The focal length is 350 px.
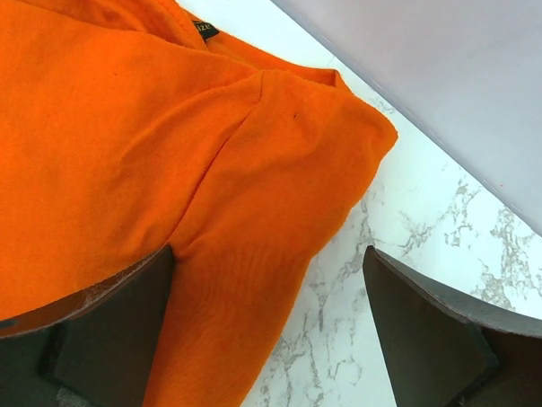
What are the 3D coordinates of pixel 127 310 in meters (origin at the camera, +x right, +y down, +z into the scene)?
(-0.042, 0.032, 0.103)

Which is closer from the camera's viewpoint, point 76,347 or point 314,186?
point 76,347

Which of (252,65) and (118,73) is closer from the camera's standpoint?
(118,73)

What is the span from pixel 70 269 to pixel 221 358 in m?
0.07

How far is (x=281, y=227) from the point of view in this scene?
157 millimetres

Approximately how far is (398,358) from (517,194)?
0.17 metres

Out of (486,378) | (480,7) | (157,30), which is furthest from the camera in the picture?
(157,30)

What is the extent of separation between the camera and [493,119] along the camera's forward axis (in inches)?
7.08

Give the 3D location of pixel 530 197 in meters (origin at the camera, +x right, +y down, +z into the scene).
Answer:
(0.159, -0.004, 0.212)

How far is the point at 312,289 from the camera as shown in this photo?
0.18 m

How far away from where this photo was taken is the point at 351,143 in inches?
6.56

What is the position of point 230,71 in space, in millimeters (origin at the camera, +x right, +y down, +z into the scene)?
(-19, -60, 161)

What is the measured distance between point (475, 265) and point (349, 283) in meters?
0.09

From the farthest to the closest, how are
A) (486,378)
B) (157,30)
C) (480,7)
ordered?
(157,30) > (480,7) > (486,378)

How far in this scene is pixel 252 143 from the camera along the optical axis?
0.517ft

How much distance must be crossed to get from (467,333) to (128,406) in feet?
0.31

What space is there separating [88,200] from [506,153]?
213 mm

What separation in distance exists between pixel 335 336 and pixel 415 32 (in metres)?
0.15

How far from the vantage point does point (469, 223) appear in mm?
215

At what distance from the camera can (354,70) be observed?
20.5 cm

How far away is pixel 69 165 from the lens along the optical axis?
14.2 cm

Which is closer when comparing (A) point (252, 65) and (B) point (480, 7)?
(B) point (480, 7)

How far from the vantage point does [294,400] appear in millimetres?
165
